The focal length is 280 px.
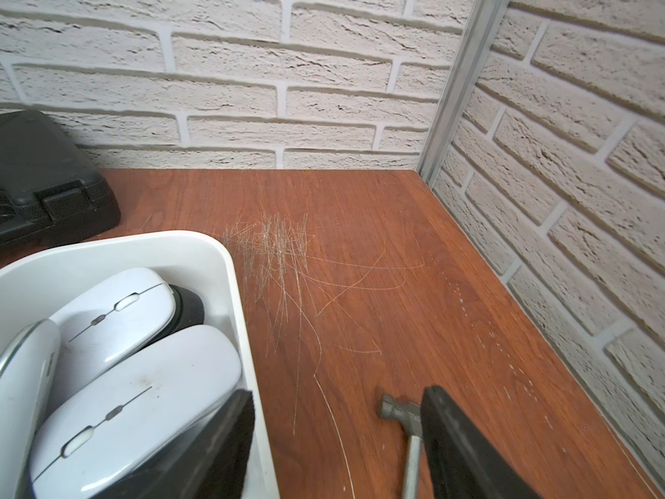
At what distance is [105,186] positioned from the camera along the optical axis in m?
0.296

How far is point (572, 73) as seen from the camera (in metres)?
0.303

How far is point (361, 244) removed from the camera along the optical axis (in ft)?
1.215

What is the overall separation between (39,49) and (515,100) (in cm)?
59.6

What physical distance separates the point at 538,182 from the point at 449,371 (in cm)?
26.0

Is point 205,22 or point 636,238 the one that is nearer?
point 636,238

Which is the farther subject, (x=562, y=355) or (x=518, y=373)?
(x=562, y=355)

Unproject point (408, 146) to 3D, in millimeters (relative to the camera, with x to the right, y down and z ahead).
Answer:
(143, -183, 521)

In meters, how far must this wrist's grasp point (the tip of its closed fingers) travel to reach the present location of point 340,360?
0.167

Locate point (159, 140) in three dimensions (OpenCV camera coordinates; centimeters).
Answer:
(-25.2, -15.0, 41.4)

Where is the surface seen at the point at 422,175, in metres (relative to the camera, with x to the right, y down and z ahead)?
(0.178, -0.138, 0.547)

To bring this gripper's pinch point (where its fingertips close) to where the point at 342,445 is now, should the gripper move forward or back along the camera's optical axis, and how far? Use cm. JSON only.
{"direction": "forward", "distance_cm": 11.6}

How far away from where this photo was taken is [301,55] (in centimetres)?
39.0

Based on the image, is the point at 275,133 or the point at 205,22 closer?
the point at 205,22

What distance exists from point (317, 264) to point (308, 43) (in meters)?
0.286

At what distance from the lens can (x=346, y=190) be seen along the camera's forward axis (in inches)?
17.65

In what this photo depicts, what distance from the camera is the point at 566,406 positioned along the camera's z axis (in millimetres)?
263

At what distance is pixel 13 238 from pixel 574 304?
1.902 feet

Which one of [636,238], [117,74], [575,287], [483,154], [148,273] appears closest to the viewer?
[148,273]

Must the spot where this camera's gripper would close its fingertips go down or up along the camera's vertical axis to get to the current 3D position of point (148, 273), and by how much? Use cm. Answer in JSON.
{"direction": "up", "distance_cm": 3.2}

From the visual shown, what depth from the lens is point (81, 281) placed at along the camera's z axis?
9.11 inches

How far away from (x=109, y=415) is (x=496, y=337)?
0.335m

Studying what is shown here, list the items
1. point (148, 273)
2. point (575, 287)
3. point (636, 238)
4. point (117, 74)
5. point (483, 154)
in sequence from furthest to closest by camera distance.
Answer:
1. point (483, 154)
2. point (117, 74)
3. point (575, 287)
4. point (636, 238)
5. point (148, 273)

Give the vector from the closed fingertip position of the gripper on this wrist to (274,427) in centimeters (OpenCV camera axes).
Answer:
(-4.7, 7.5, 11.7)

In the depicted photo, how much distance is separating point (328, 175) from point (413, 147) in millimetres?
184

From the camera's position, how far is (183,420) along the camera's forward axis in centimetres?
16.5

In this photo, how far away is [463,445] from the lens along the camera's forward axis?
2.76 inches
